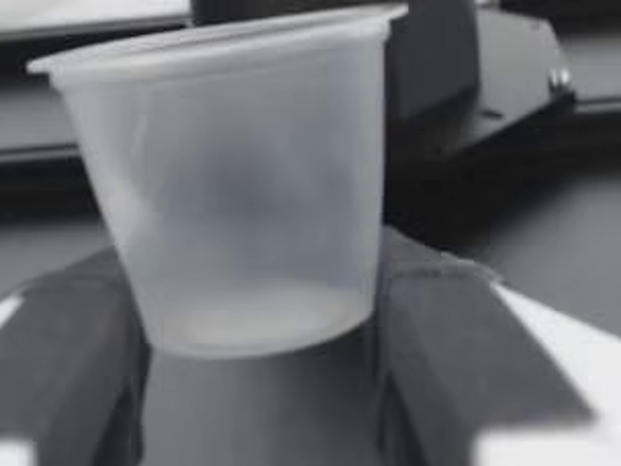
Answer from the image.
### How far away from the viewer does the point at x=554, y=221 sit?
0.494 metres from the camera.

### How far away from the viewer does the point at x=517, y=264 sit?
0.467 metres from the camera.

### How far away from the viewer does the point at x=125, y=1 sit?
0.875 metres from the camera.

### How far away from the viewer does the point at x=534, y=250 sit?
0.475 metres from the camera.

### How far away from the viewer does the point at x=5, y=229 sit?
0.537 metres from the camera.

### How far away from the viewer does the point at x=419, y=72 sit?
0.542 metres from the camera.

